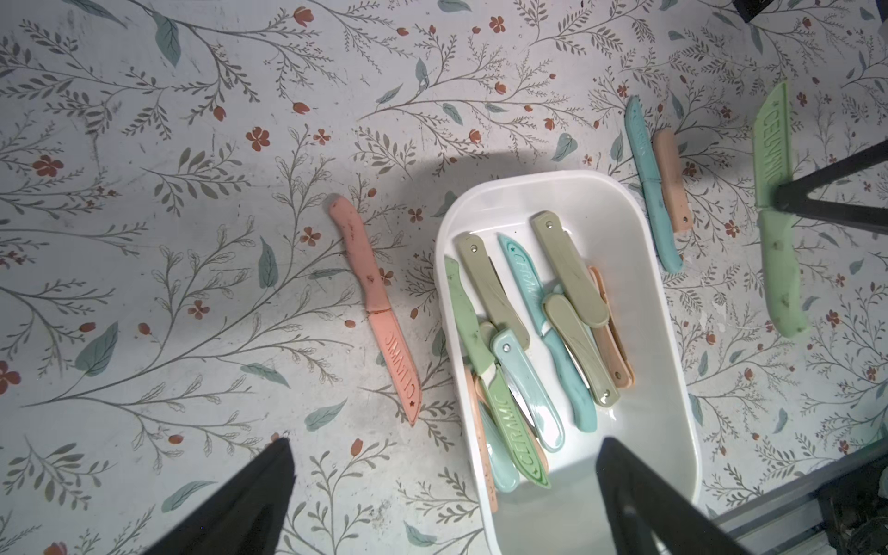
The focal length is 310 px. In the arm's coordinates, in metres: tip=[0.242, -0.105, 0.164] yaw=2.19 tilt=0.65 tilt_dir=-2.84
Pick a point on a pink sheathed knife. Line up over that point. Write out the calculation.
Pink sheathed knife: at (359, 251)
Spot straight below the gripper: (398, 377)
Offset right in the image ≈ -0.031 m
Offset up in the image ≈ 0.089 m
Image right, in the arm's axes = (cos(yaw), sin(yaw)) = (cos(2.19), sin(2.19)) = (-0.580, 0.814)
Image up, in the arm's axes = (-sin(yaw), cos(yaw)) = (-0.814, -0.580)
Move = offset right × image right + offset up × image up = -0.031 × (-0.580, 0.814) + 0.089 × (-0.814, -0.580) = (-0.054, -0.077) m
New position = tip + move = (0.242, -0.105) + (-0.054, -0.077) = (0.188, -0.182) m
Distance to move = √((-0.054)² + (-0.077)²) = 0.094 m
Lined up before the move (within 0.02 m)? 0.094 ≥ 0.02, so no
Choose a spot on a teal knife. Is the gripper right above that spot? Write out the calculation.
Teal knife: at (636, 130)
Spot straight below the gripper: (398, 377)
Offset right in the image ≈ 0.234 m
Offset up in the image ≈ 0.218 m
Image right, in the arm's axes = (cos(yaw), sin(yaw)) = (cos(2.19), sin(2.19)) = (-0.580, 0.814)
Image up, in the arm's axes = (-sin(yaw), cos(yaw)) = (-0.814, -0.580)
Move = offset right × image right + offset up × image up = 0.234 × (-0.580, 0.814) + 0.218 × (-0.814, -0.580) = (-0.313, 0.064) m
New position = tip + move = (0.242, -0.105) + (-0.313, 0.064) = (-0.071, -0.041) m
Distance to move = √((-0.313)² + 0.064²) = 0.319 m
Lined up (within 0.02 m)? 0.319 ≥ 0.02, so no
